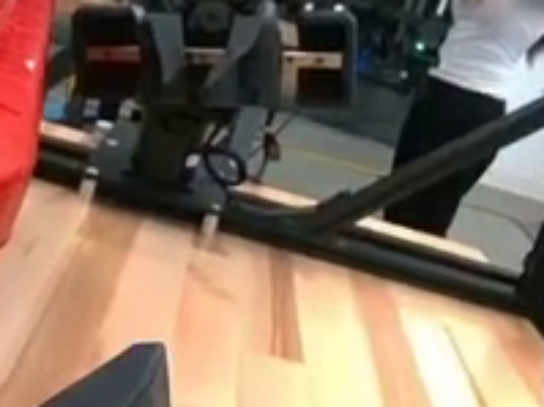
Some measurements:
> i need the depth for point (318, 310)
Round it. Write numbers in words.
sixty-nine centimetres
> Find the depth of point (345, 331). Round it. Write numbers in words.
sixty-seven centimetres
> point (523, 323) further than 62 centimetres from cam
yes
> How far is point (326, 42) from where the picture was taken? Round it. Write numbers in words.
sixty centimetres
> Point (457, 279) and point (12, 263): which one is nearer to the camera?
point (12, 263)
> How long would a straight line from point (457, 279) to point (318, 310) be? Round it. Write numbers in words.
nineteen centimetres
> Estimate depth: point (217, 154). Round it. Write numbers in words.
eighty-one centimetres
